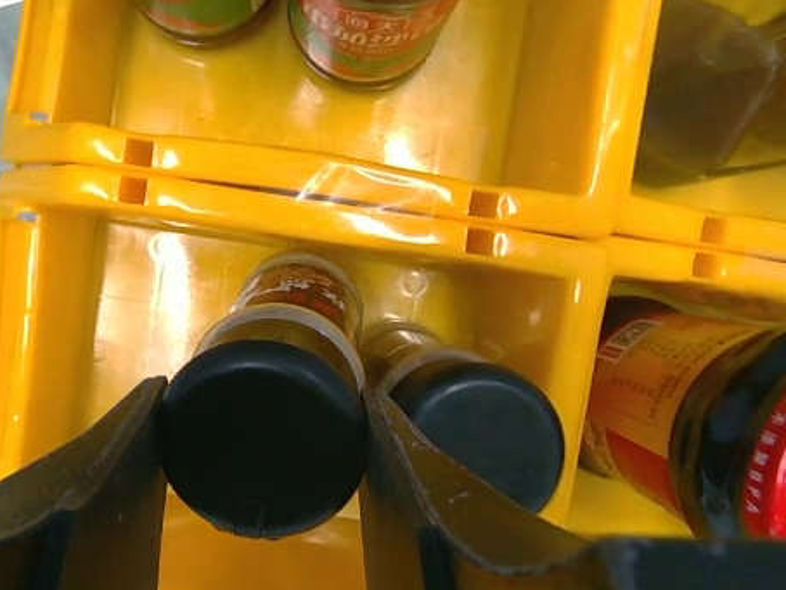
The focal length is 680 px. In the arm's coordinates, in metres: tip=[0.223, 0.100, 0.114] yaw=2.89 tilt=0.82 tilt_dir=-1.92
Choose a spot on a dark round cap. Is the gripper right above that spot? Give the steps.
Dark round cap: at (260, 428)
Spot straight below the gripper: (272, 401)
Gap right in the image ≈ -0.004 m
Gap up in the image ≈ 0.000 m
Image right, in the arm's axes = (cos(yaw), sin(yaw)) = (cos(2.89), sin(2.89)) = (-0.969, 0.249)
Image up, in the arm's axes = (-sin(yaw), cos(yaw)) = (-0.249, -0.969)
Move = gap right × image right + gap up × image up = -0.004 × (-0.969, 0.249) + 0.000 × (-0.249, -0.969) = (0.004, -0.001) m
New position = tip + move = (0.223, 0.100) + (0.004, -0.001) = (0.227, 0.099) m
Length of the move = √(0.004² + (-0.001)²) = 0.004 m
Lined up (within 0.02 m)? 0.004 < 0.02, so yes
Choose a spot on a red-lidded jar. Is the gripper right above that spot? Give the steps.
Red-lidded jar: at (726, 419)
Spot straight below the gripper: (272, 401)
Gap right in the image ≈ 0.097 m
Gap up in the image ≈ -0.002 m
Image right, in the arm's axes = (cos(yaw), sin(yaw)) = (cos(2.89), sin(2.89)) = (-0.969, 0.249)
Image up, in the arm's axes = (-sin(yaw), cos(yaw)) = (-0.249, -0.969)
Move = gap right × image right + gap up × image up = 0.097 × (-0.969, 0.249) + (-0.002) × (-0.249, -0.969) = (-0.093, 0.026) m
New position = tip + move = (0.223, 0.100) + (-0.093, 0.026) = (0.130, 0.126) m
Length of the move = √((-0.093)² + 0.026²) = 0.097 m
Lined up (within 0.02 m)? 0.097 ≥ 0.02, so no
